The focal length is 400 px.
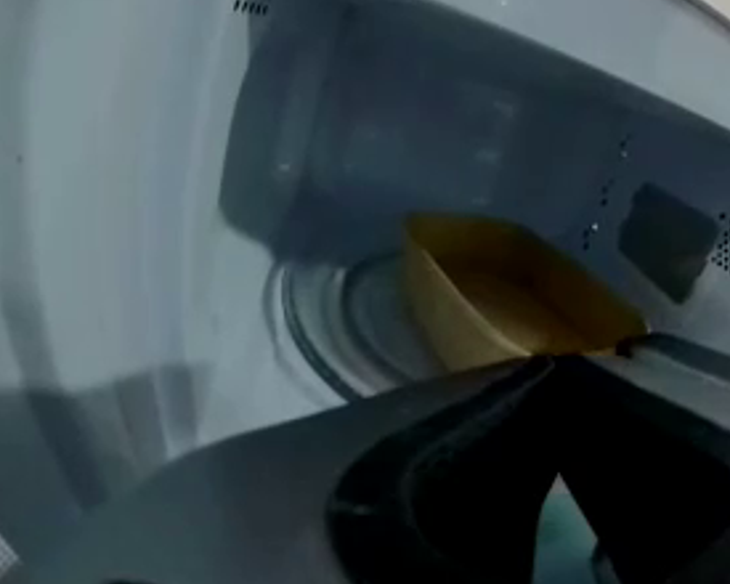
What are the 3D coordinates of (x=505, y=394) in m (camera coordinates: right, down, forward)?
(0.029, 0.024, 0.089)

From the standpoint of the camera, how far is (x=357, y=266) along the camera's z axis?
1.015ft

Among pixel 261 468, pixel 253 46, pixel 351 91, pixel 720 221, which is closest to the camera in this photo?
pixel 261 468

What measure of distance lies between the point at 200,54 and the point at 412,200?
0.963 ft

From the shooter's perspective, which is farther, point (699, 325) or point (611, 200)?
point (611, 200)

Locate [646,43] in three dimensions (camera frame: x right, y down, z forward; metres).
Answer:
(0.075, -0.068, 0.078)

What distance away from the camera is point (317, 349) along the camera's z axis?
0.812ft

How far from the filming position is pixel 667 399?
0.069 metres

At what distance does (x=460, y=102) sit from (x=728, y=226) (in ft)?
0.810

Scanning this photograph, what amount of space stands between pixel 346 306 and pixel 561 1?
0.742 ft

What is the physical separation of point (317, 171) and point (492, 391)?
308mm

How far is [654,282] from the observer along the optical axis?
266 millimetres

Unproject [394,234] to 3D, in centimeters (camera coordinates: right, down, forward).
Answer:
(2.3, -4.8, 35.2)

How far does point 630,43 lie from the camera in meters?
0.079

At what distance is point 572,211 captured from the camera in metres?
0.379

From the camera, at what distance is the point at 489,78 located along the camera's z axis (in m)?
0.308

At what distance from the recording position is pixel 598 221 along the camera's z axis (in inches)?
13.74

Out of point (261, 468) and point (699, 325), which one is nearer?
point (261, 468)

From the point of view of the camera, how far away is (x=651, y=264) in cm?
26.9

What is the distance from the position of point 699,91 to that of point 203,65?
14.6 centimetres

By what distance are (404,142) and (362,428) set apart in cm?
30.6

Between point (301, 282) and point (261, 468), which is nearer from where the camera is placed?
point (261, 468)

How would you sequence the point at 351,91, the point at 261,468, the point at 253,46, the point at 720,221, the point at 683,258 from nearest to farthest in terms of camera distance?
the point at 261,468
the point at 253,46
the point at 720,221
the point at 683,258
the point at 351,91
